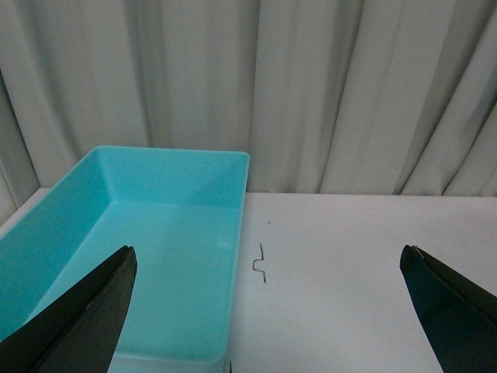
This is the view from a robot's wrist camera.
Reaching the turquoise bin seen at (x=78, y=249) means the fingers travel 22.7cm to the left, 24.7cm down and 27.4cm forward.
